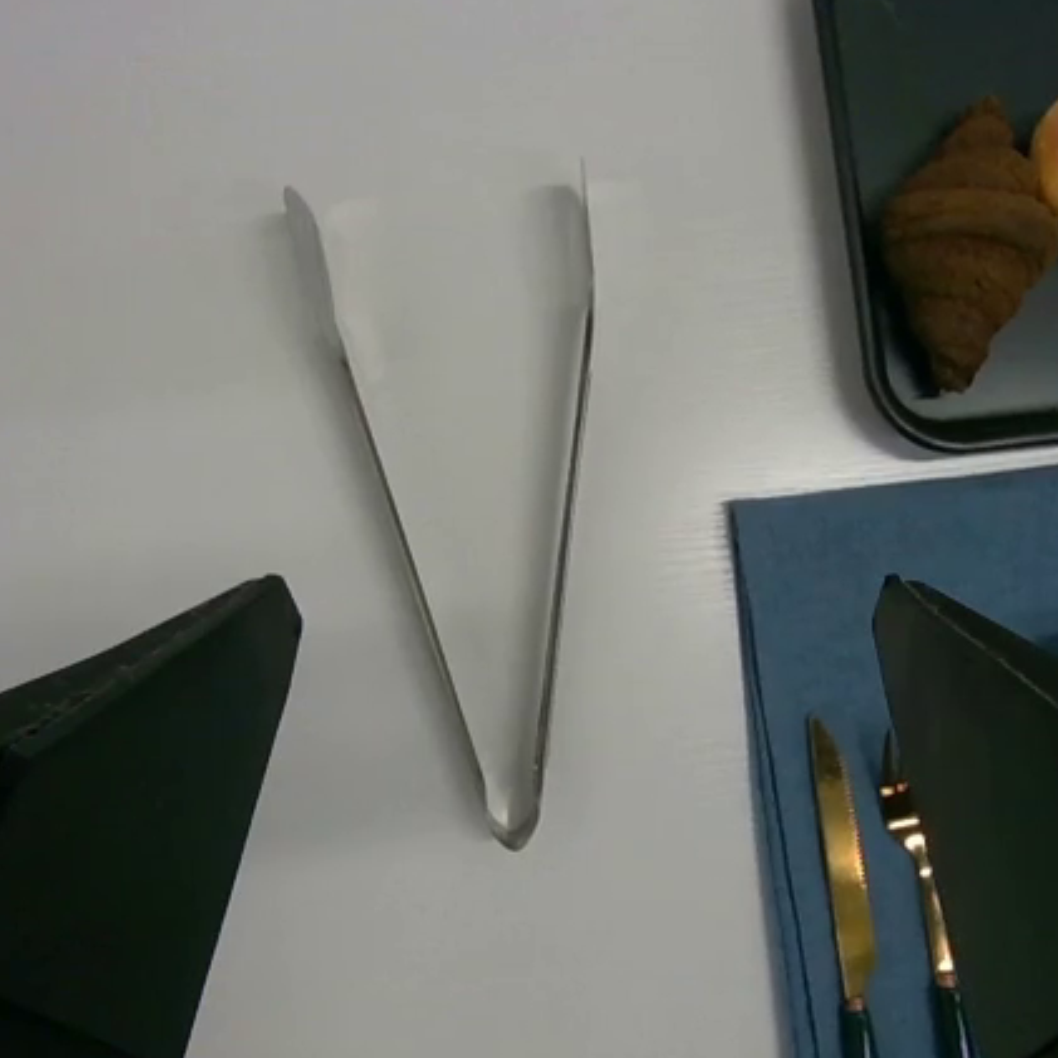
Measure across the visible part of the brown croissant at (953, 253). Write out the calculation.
Real size: about 6.4 cm
Edges: (893, 281), (1049, 210)
Apparent size = sqrt((1049 - 893)^2 + (281 - 210)^2) = 171 px
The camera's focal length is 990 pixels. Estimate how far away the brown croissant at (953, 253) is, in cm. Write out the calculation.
Depth = focal length * real size / apparent size = 990 * 6.4 / 171 = 37.1 cm
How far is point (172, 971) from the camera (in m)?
0.109
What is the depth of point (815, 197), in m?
0.425
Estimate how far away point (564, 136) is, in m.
0.420
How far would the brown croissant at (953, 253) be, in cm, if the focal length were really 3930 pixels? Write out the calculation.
Depth = focal length * real size / apparent size = 3930 * 6.4 / 171 = 147.1 cm
